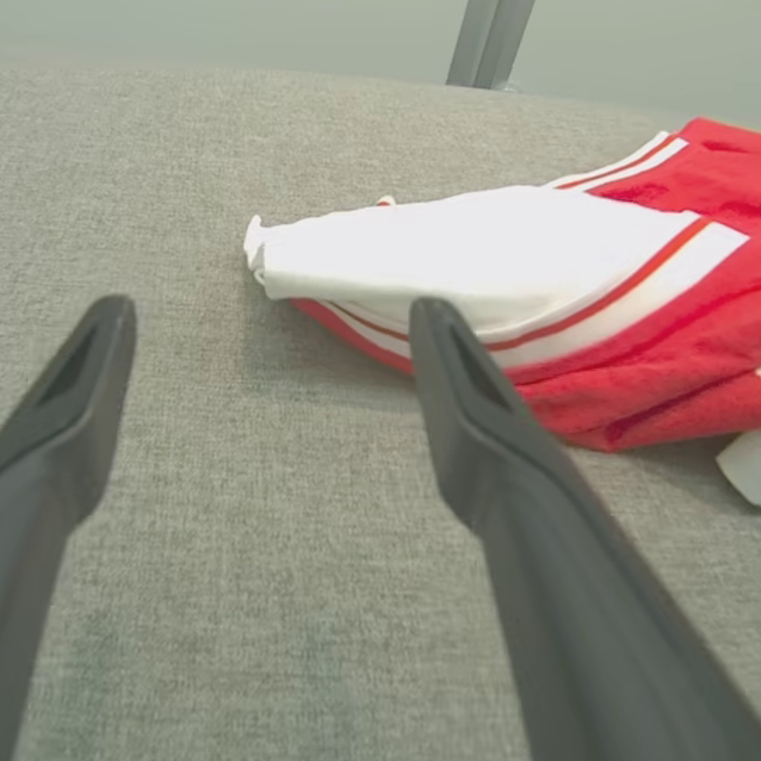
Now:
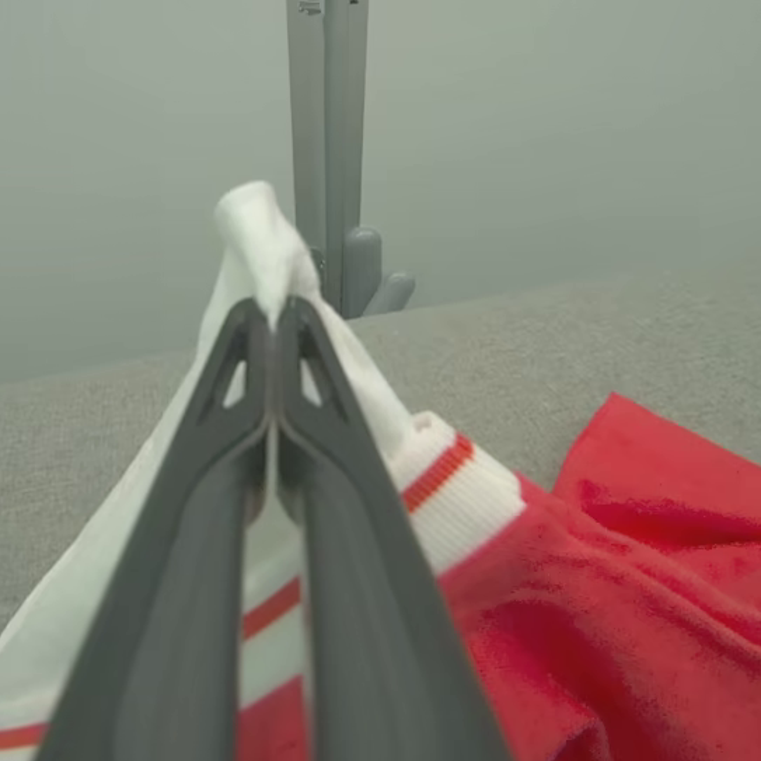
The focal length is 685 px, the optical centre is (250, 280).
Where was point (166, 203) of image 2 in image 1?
[345, 2]
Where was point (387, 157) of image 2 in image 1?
[557, 14]
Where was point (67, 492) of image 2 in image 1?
[297, 101]
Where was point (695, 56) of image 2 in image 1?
out of view
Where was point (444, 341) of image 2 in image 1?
[612, 104]
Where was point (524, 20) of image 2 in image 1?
out of view
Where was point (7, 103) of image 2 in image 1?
out of view
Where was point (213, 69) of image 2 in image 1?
out of view
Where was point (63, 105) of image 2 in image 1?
out of view
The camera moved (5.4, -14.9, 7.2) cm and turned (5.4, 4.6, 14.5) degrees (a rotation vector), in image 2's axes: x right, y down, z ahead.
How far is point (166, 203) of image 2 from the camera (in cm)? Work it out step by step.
Match in image 1: (345, 2)
Lens distortion: small
With the camera's turn undone = (345, 2) rotated by (-5.4, -4.6, -14.5) degrees = (226, 68)
Disparity in y = 68 - 203 = -135 px
Pixels from centre = 68 - 280 = -212 px
Depth = (focal length · move down - pixels from centre · move ahead) / disparity = (685 · (-14.9) - (-212) · 7.2) / (-135) = (-10206.5 - (-1526.4)) / (-135) = -8680.1 / (-135) = 64.3 cm
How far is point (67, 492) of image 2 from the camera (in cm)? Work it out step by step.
Match in image 1: (297, 101)
Lens distortion: small
With the camera's turn undone = (297, 101) rotated by (-5.4, -4.6, -14.5) degrees = (205, 169)
Disparity in y = 169 - 492 = -323 px
Pixels from centre = 169 - 280 = -111 px
Depth = (focal length · move down - pixels from centre · move ahead) / disparity = (685 · (-14.9) - (-111) · 7.2) / (-323) = (-10206.5 - (-799.2)) / (-323) = -9407.3 / (-323) = 29.1 cm
